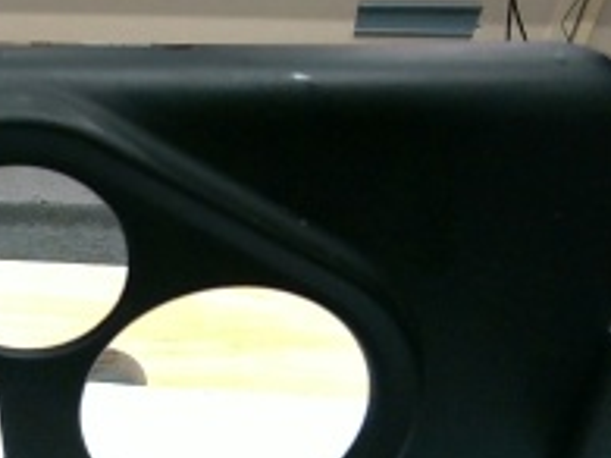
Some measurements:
Q: Find the distance between the black phone case near (474, 265) and the camera. (Unit: inches) Number only.
A: 2.9
Q: how far is point (183, 305) from the black phone case near (474, 265) in real life
(Unit: inches) Number only.
A: 10.9
Q: What's the camera's distance to point (546, 23)? (Unit: inches) Number only.
A: 52.1
Q: Point (101, 415) vs point (36, 17), which is nearer the lens?
A: point (101, 415)
Q: Depth to point (189, 7), please. (Unit: inches) Number only.
A: 49.1
Q: Taking depth into account, what's the distance between point (546, 23) and point (36, 17)? (Unit: inches) Number only.
A: 36.4
